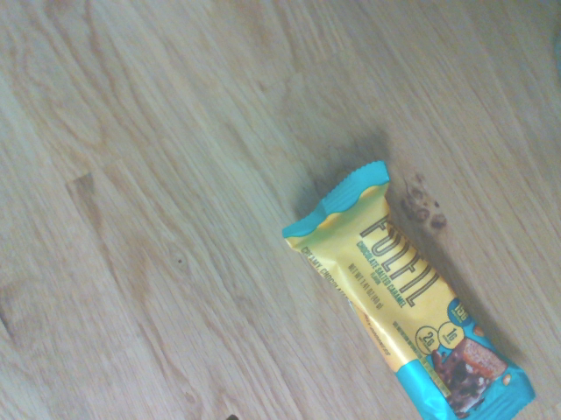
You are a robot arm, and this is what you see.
Prompt: I'd like the distance from the camera to the spot at x=458, y=206.
a: 25.9 cm
b: 14.2 cm
c: 47.2 cm
d: 7.8 cm
Response: a: 25.9 cm

Prompt: what depth is the spot at x=368, y=399 at
a: 13.0 cm
b: 24.6 cm
Response: b: 24.6 cm

Prompt: How far does the camera sit from the spot at x=338, y=375?
a: 24.5 cm
b: 51.6 cm
Response: a: 24.5 cm

Prompt: For this image, determine the depth of the spot at x=205, y=284.
a: 52.5 cm
b: 24.2 cm
Response: b: 24.2 cm

Prompt: What's the straight distance from the spot at x=458, y=206 over to the spot at x=431, y=191?
Response: 1.5 cm.

Prompt: Given 20 cm, is the spot at x=395, y=393 nearer the camera than that?
a: No
b: Yes
Response: a: No

Prompt: How far would I have to move to get from the spot at x=395, y=393 to the spot at x=368, y=399 in a straight line?
Response: 1.3 cm.

